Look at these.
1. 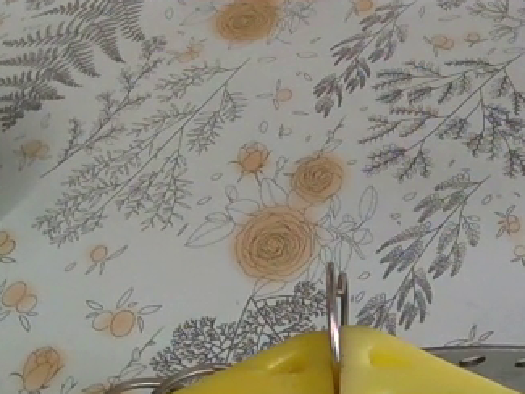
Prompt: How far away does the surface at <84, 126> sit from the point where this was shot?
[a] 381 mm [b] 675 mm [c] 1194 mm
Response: [a] 381 mm

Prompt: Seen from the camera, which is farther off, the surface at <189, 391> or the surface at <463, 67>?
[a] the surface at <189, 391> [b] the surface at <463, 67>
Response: [b] the surface at <463, 67>

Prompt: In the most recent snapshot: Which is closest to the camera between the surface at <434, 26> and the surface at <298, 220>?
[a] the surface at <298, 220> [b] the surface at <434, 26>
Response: [a] the surface at <298, 220>

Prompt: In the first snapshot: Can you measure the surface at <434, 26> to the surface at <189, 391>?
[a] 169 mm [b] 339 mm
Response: [b] 339 mm

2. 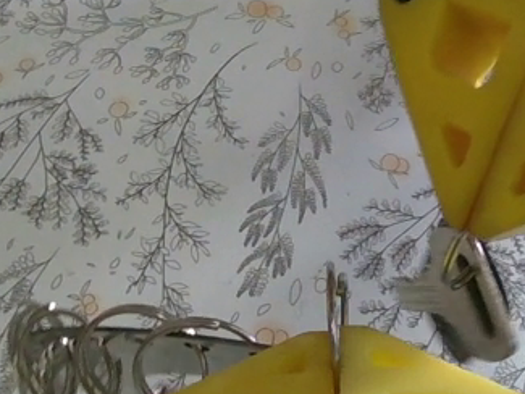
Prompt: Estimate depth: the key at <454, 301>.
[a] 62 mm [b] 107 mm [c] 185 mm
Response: [b] 107 mm

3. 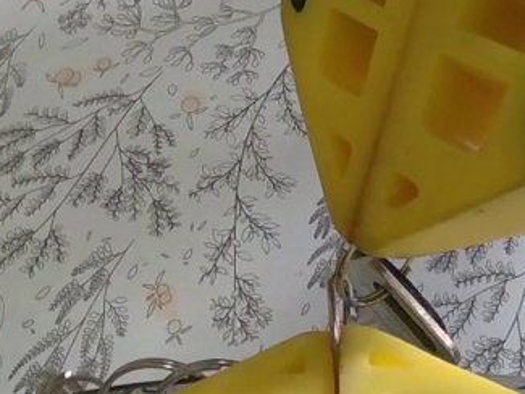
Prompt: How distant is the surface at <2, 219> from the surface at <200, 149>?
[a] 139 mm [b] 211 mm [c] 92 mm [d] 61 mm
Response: [c] 92 mm

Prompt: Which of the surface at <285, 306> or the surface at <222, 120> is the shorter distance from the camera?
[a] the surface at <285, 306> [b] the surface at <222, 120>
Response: [a] the surface at <285, 306>

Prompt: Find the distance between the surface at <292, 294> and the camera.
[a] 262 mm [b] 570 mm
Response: [a] 262 mm

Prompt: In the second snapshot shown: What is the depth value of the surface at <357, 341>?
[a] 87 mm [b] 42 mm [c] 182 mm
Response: [a] 87 mm

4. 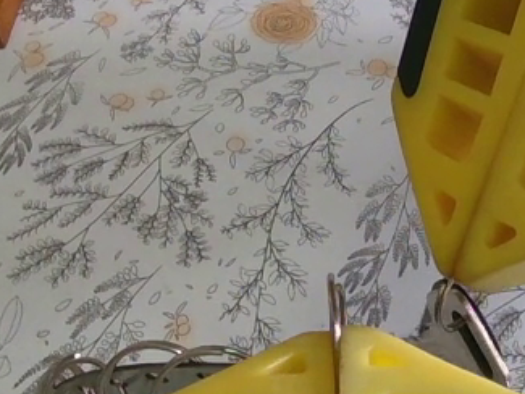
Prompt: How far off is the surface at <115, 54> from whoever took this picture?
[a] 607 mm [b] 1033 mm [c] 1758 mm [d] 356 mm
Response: [d] 356 mm

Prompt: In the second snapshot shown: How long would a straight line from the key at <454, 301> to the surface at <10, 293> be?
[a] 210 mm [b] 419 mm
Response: [a] 210 mm

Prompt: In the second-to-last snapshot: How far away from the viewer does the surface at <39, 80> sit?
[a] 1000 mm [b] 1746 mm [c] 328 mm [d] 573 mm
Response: [c] 328 mm

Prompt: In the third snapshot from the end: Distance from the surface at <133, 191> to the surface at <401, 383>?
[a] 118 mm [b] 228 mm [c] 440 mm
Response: [b] 228 mm

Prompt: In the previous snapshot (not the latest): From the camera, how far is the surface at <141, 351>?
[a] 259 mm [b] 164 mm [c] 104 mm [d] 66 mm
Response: [a] 259 mm

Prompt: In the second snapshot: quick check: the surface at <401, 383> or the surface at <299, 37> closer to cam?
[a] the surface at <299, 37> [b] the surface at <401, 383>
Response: [b] the surface at <401, 383>

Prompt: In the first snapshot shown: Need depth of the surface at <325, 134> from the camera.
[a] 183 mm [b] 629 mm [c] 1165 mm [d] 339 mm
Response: [d] 339 mm

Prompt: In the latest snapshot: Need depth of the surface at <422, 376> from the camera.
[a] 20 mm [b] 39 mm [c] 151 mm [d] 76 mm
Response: [d] 76 mm

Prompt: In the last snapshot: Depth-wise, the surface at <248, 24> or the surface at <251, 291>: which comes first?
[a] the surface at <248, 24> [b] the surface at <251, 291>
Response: [b] the surface at <251, 291>

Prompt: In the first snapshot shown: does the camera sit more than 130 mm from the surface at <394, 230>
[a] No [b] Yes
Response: [b] Yes

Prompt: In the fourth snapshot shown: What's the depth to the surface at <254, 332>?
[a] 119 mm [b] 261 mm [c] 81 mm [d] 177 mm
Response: [b] 261 mm

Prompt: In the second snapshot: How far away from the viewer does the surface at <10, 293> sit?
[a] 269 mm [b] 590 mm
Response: [a] 269 mm

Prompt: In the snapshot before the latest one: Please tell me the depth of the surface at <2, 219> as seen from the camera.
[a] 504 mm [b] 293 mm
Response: [b] 293 mm

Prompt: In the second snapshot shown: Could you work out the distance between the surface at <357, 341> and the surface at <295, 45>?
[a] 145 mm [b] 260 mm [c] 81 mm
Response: [b] 260 mm

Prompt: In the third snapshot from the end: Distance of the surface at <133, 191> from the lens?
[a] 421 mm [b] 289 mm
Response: [b] 289 mm

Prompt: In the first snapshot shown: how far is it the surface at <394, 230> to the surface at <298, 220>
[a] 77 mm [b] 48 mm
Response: [b] 48 mm

